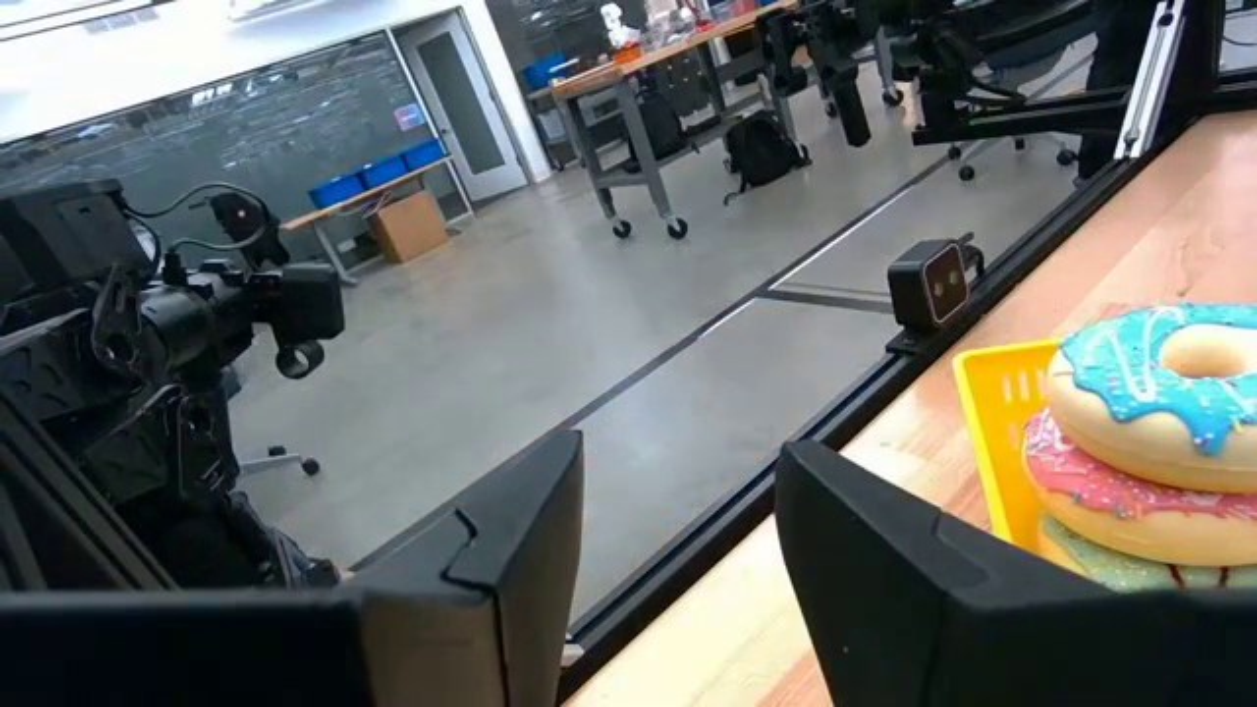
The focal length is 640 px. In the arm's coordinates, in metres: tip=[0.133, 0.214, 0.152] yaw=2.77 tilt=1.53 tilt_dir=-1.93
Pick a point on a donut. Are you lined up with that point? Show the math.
Donut: pixel (1153, 372)
Going straight down, the gripper lands: below the image
Offset right in the image ≈ 0.138 m
Offset up in the image ≈ 0.088 m
Image right, in the arm's axes = (cos(yaw), sin(yaw)) = (cos(2.77), sin(2.77)) = (-0.932, 0.363)
Image up, in the arm's axes = (-sin(yaw), cos(yaw)) = (-0.363, -0.932)
Move = offset right × image right + offset up × image up = 0.138 × (-0.932, 0.363) + 0.088 × (-0.363, -0.932) = (-0.161, -0.032) m
New position = tip + move = (0.133, 0.214) + (-0.161, -0.032) = (-0.028, 0.182) m
Length of the move = √((-0.161)² + (-0.032)²) = 0.164 m
Lined up (within 0.02 m)? 0.164 ≥ 0.02, so no
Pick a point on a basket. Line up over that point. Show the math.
Basket: pixel (984, 381)
Going straight down, the gripper lands: below the image
Offset right in the image ≈ 0.113 m
Offset up in the image ≈ 0.150 m
Image right, in the arm's axes = (cos(yaw), sin(yaw)) = (cos(2.77), sin(2.77)) = (-0.932, 0.363)
Image up, in the arm's axes = (-sin(yaw), cos(yaw)) = (-0.363, -0.932)
Move = offset right × image right + offset up × image up = 0.113 × (-0.932, 0.363) + 0.150 × (-0.363, -0.932) = (-0.160, -0.099) m
New position = tip + move = (0.133, 0.214) + (-0.160, -0.099) = (-0.027, 0.115) m
Length of the move = √((-0.160)² + (-0.099)²) = 0.188 m
Lined up already (within 0.02 m)? 0.188 ≥ 0.02, so no
